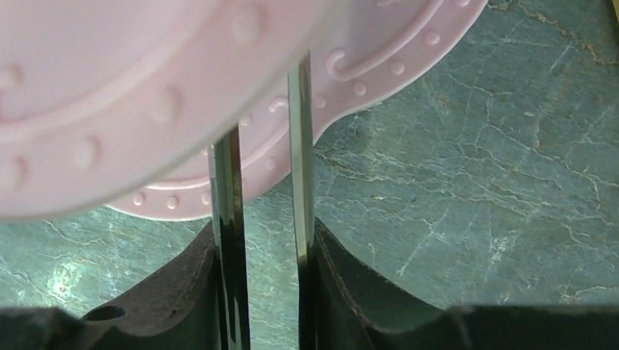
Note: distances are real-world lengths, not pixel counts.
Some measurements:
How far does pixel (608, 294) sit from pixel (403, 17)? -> approximately 13.5 cm
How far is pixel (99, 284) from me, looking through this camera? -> approximately 18.6 cm
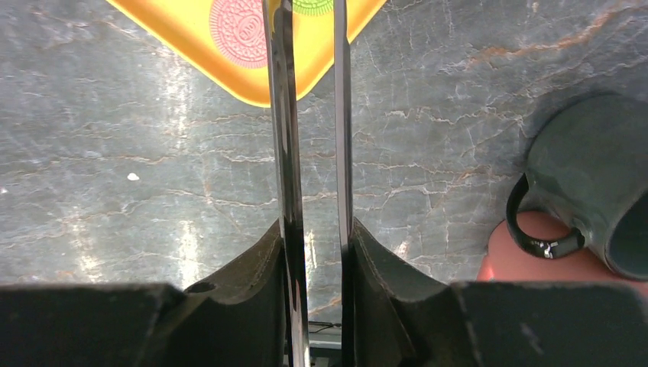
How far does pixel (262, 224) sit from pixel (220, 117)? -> approximately 9.4 cm
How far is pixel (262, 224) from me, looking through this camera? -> approximately 26.9 cm
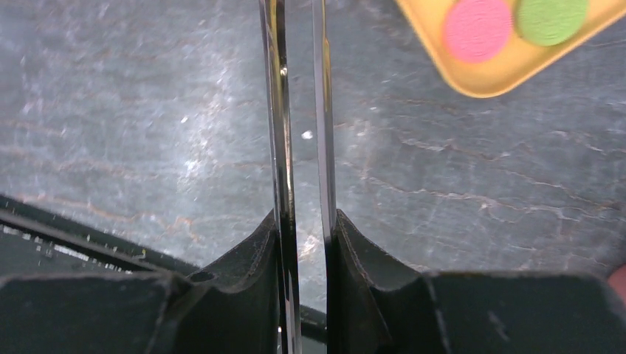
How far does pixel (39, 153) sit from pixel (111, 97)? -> approximately 8.4 cm
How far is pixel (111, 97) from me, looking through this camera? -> approximately 24.8 cm
